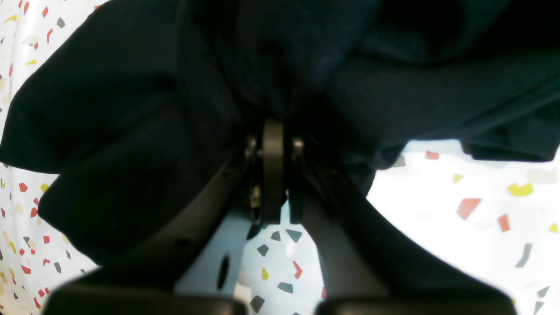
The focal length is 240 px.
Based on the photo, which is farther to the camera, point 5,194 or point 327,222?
point 5,194

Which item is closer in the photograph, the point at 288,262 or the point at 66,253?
the point at 288,262

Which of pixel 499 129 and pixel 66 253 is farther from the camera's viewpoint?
pixel 66 253

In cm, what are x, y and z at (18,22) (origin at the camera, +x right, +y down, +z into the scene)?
(-21.1, -10.9, 18.8)

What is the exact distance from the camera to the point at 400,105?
102 mm

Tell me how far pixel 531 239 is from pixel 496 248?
17 millimetres

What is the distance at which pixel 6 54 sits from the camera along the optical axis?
193 mm

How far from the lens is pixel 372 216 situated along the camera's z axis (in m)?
0.066

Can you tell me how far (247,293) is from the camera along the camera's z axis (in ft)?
0.536

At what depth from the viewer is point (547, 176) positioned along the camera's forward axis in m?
0.120

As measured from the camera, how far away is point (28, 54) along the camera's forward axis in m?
0.188

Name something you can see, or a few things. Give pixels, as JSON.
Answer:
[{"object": "t-shirt", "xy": [131, 109]}]

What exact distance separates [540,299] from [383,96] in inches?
5.59

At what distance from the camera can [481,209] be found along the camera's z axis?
128 millimetres

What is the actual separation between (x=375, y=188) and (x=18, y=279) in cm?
31.1

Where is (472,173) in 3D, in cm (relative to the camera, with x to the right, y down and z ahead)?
(10.3, 0.8, 12.8)

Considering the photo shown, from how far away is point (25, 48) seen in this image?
0.617ft

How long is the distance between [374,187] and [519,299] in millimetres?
98
